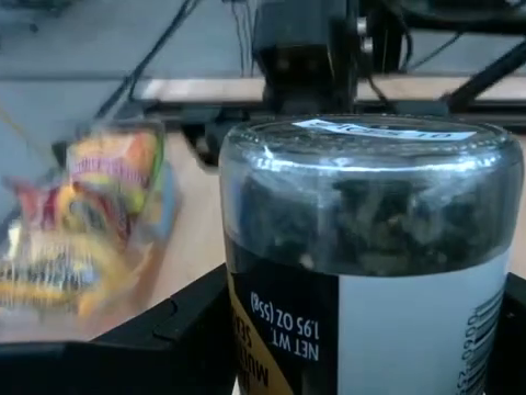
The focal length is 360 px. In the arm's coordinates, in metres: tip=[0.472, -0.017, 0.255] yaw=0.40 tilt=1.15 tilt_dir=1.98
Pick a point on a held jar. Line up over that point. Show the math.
Held jar: pixel (370, 258)
Spot straight below the gripper: (345, 263)
Error right in the picture ≈ 0.001 m
Error up in the picture ≈ -0.031 m
Picture right, in the arm's axes = (cos(yaw), sin(yaw)) = (cos(0.40), sin(0.40)) = (0.921, 0.389)
Picture up, in the arm's axes = (-sin(yaw), cos(yaw)) = (-0.389, 0.921)
Move = error right * picture right + error up * picture up = 0.001 * (0.921, 0.389) + (-0.031) * (-0.389, 0.921) = (0.013, -0.028) m
Goal = tip + move = (0.472, -0.017) + (0.013, -0.028) = (0.485, -0.045) m
Distance to move = sqrt(0.013^2 + (-0.028)^2) = 0.031 m
Already lined up (within 0.02 m)? 0.031 >= 0.02, so no
